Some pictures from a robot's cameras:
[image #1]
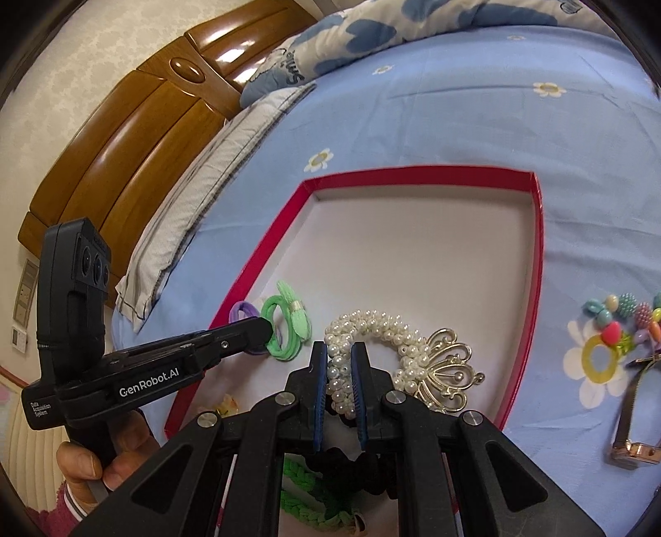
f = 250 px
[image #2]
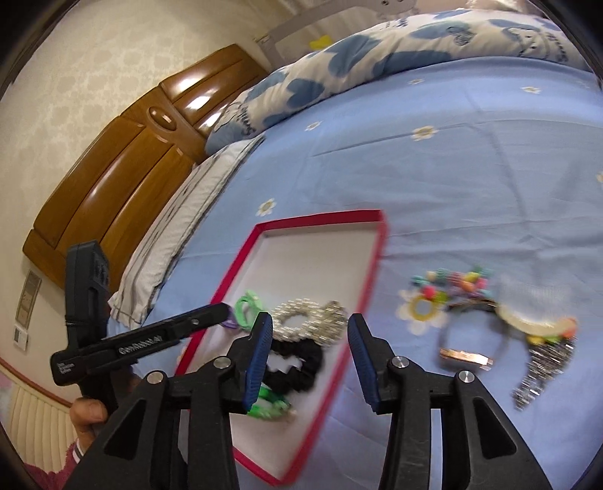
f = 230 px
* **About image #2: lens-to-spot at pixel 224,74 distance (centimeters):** 104
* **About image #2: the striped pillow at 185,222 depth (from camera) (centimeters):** 59
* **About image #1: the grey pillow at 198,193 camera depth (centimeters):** 46
